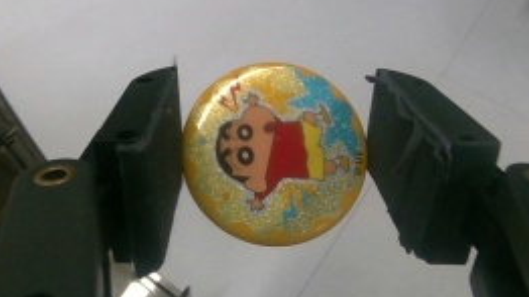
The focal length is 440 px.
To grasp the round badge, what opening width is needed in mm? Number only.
38
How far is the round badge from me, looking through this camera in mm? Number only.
92
